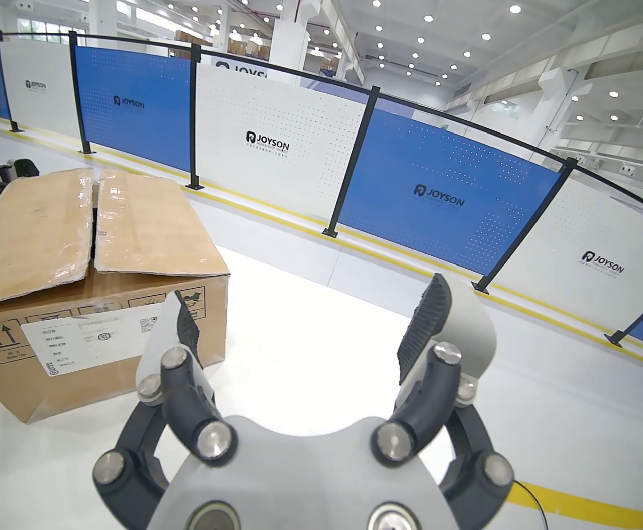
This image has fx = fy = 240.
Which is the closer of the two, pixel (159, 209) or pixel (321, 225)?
pixel (159, 209)

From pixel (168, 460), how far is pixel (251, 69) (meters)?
approx. 2.45 m

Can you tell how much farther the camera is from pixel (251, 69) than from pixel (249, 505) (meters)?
approx. 1.84 m

